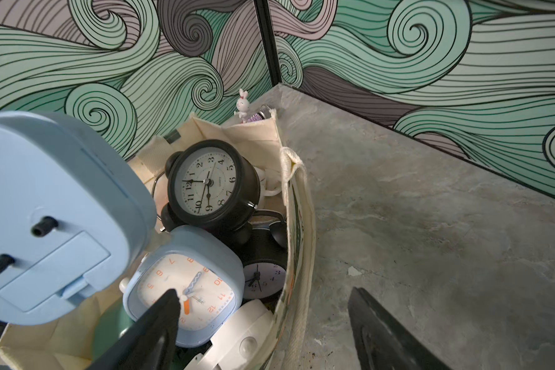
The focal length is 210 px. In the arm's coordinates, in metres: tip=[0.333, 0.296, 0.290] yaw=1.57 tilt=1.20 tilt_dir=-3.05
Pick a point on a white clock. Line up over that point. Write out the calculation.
White clock: at (240, 332)
Spot straight below the gripper: (303, 356)
Error right in the picture: about -0.038 m
Error up in the picture: about 0.002 m
Picture right, in the arm's axes = (cos(yaw), sin(yaw)) = (cos(1.57), sin(1.57)) = (0.001, 1.000)
Picture up, in the arm's axes = (-sin(yaw), cos(yaw)) = (-1.000, 0.001)
Move = error right * picture right + error up * picture up = -0.038 * (0.001, 1.000) + 0.002 * (-1.000, 0.001) = (-0.002, -0.038) m
Goal = tip + move = (0.333, 0.296) + (-0.002, -0.038) = (0.331, 0.258) m
Distance to move = sqrt((-0.002)^2 + (-0.038)^2) = 0.038 m
Already lined up (within 0.02 m)? 0.038 >= 0.02, so no
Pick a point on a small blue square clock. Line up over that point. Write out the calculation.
Small blue square clock: at (188, 287)
Spot straight below the gripper: (303, 356)
Error right in the picture: about -0.084 m
Error up in the picture: about 0.033 m
Picture right, in the arm's axes = (cos(yaw), sin(yaw)) = (cos(1.57), sin(1.57)) = (0.001, 1.000)
Picture up, in the arm's axes = (-sin(yaw), cos(yaw)) = (-1.000, 0.001)
Move = error right * picture right + error up * picture up = -0.084 * (0.001, 1.000) + 0.033 * (-1.000, 0.001) = (-0.033, -0.084) m
Goal = tip + move = (0.333, 0.296) + (-0.033, -0.084) = (0.300, 0.212) m
Distance to move = sqrt((-0.033)^2 + (-0.084)^2) = 0.090 m
Already lined up (within 0.02 m)? 0.090 >= 0.02, so no
